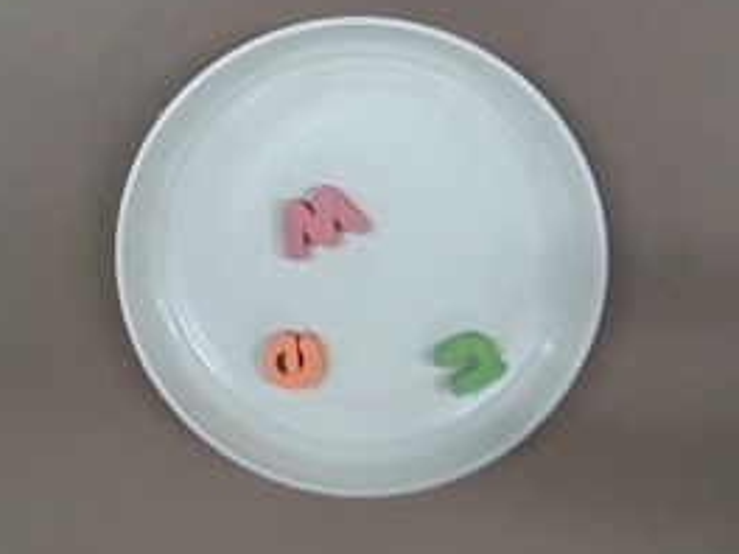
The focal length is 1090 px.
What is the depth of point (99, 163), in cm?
45.8
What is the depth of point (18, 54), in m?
0.451
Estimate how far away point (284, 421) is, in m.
0.468
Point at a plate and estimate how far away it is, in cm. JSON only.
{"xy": [362, 188], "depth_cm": 45.2}
